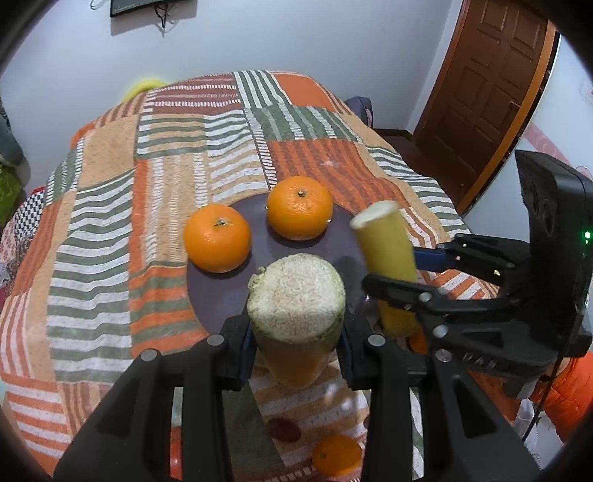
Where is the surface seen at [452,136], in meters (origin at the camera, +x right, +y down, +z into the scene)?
(1.302, -0.864, 1.441)

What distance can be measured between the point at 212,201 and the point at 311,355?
238 mm

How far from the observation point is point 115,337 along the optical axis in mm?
151

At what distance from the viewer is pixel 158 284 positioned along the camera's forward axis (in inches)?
7.22

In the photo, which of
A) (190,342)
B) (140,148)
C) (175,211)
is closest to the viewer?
(190,342)

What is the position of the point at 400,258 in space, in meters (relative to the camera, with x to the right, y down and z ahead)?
(0.067, 0.012, 0.139)

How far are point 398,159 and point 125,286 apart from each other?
0.528 metres

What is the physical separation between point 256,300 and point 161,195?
0.253 m

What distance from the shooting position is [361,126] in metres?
0.457

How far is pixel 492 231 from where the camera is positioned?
0.913 meters

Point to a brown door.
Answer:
(486,89)

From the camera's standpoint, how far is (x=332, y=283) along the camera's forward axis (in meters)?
0.088

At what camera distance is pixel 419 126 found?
1711mm

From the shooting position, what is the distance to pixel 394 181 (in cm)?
33.2

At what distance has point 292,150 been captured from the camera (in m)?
0.340

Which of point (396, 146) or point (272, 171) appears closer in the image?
point (272, 171)

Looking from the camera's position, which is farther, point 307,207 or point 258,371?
point 307,207

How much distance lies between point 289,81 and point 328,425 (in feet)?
2.107
